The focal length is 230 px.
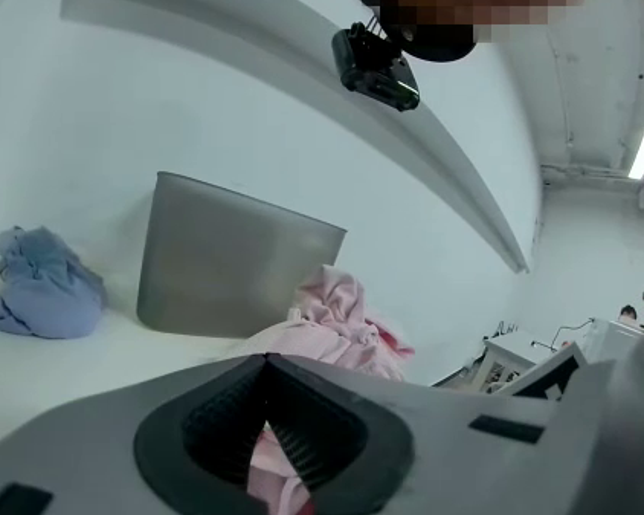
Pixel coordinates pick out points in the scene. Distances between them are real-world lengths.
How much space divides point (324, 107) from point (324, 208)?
0.992ft

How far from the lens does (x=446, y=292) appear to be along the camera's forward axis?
1.447 m

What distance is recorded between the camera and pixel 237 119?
47.3cm

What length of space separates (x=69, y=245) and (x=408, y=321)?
1388mm

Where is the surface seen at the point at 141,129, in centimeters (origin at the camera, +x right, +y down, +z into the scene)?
(-36.8, -27.7, 34.5)

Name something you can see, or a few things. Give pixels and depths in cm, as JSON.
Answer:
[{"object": "basket", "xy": [232, 269], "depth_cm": 33.2}]

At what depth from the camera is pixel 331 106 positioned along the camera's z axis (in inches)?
24.70

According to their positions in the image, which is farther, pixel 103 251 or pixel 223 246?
pixel 103 251

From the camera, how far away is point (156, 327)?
0.281 m

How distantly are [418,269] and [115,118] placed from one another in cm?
126.7

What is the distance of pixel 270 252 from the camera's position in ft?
1.193

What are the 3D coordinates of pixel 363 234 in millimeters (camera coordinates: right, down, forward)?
(149, -80, 829)

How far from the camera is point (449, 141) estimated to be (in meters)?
0.824

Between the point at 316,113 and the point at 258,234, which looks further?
the point at 316,113

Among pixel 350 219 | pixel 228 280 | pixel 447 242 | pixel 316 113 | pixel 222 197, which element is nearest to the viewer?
pixel 222 197

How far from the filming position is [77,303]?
0.190 m

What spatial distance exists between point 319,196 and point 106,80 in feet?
2.044

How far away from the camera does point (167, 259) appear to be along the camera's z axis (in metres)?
0.269
